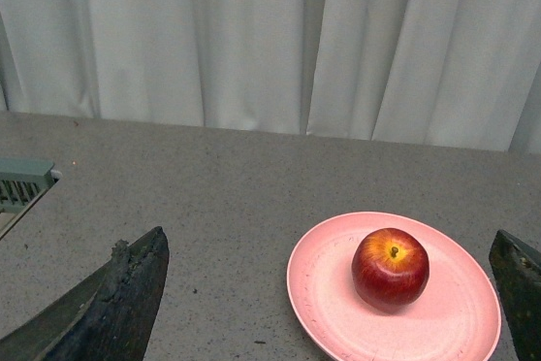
Keeping the camera still, which direction would the apple have to move to be centred left-to-right in the image? Answer left or right.

Left

Gripper fingertips to the plate near (429,344), straight line: at most 40 centimetres? (yes/no)

Yes

With respect to the image's vertical axis, is the apple displaced down or up from the plate near (429,344)?

Up

